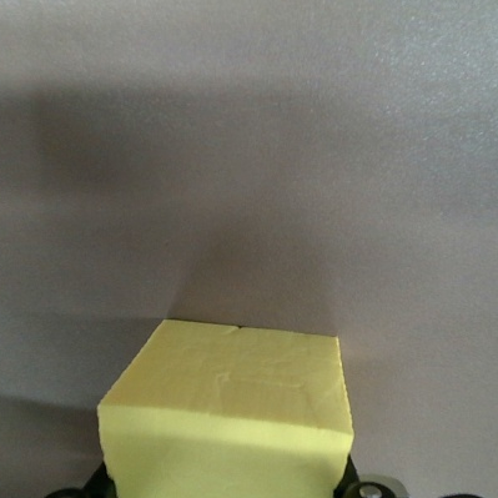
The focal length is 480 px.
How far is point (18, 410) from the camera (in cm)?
19.5
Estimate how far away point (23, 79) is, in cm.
15.3
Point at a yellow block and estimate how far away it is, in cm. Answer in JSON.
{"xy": [226, 424], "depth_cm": 11.0}
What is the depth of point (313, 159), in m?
0.151
